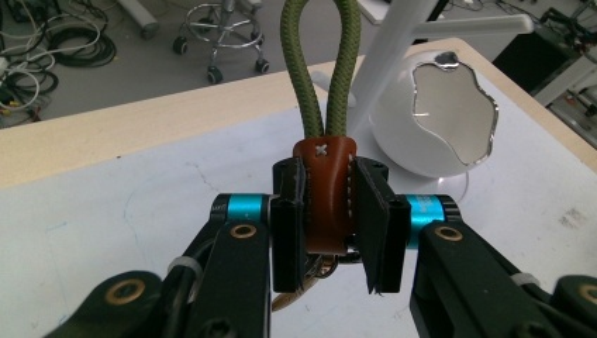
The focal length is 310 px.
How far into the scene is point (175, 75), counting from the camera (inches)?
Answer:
approx. 50.4 inches
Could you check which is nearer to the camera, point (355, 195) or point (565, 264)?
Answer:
point (355, 195)
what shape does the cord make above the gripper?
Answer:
It makes a long, narrow loop.
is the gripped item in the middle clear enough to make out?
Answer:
Yes, it's reasonably sharp and well lit.
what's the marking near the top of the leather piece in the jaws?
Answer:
a small stitched X
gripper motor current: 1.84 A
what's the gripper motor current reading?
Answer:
The gripper motor current is 1.84 A.
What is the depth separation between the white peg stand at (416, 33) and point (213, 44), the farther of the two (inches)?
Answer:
approx. 50.1 inches
